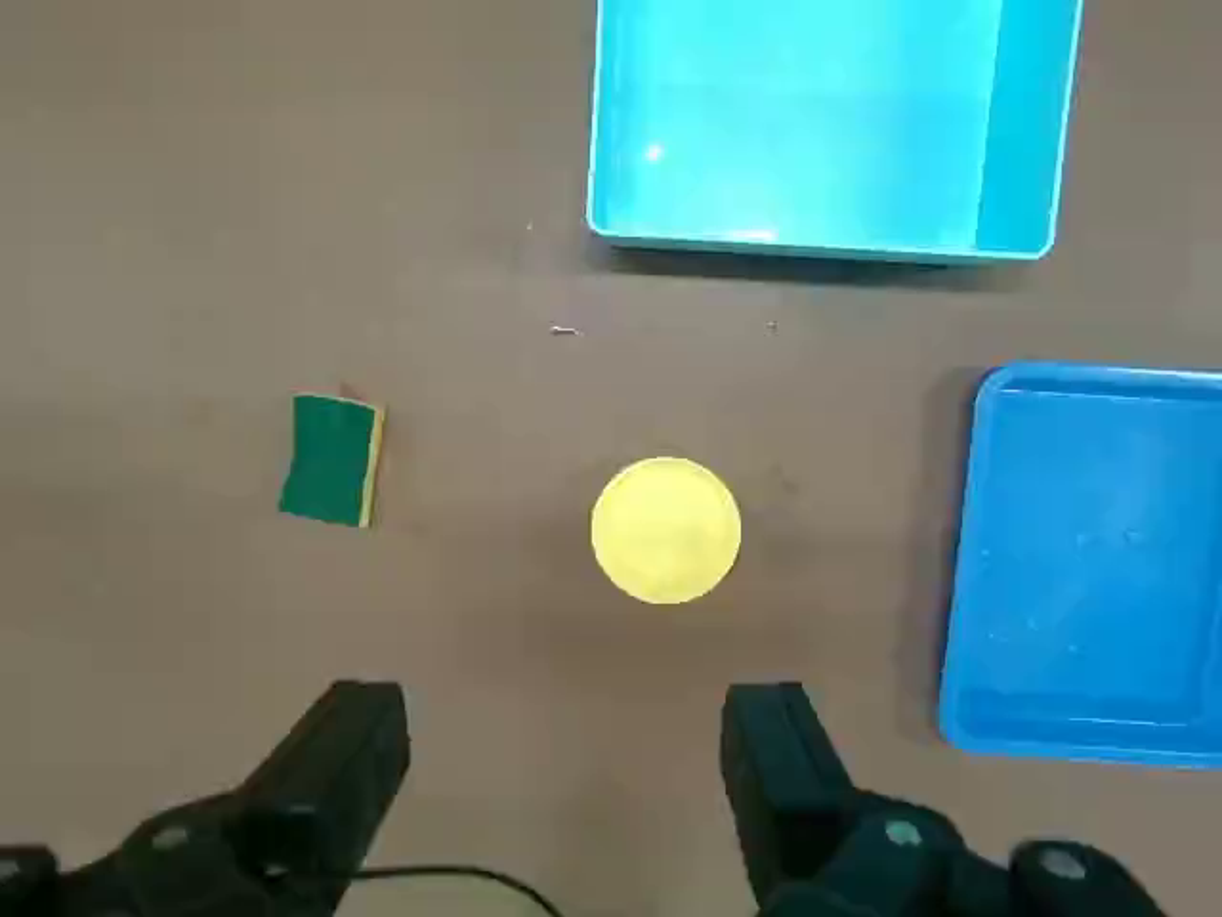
Along its longest axis, how long is the sponge near (337,430)? Reply in plain English.
Looks like 10.5 cm.

Would the small yellow bowl near (663,520) make it through a 20 cm-wide passage?
yep

open gripper how much for the sponge near (337,430)? Reply in plain English.
I'd say 7.3 cm.

What is the distance between the camera and the sponge near (337,430)? Reply in plain English.
I'd say 61.9 cm.

